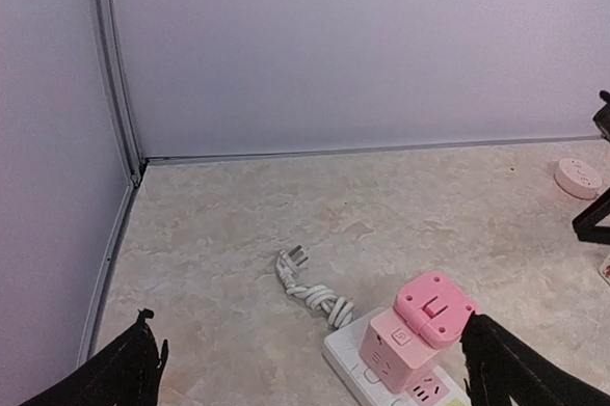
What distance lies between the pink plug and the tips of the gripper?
Around 21.3 cm
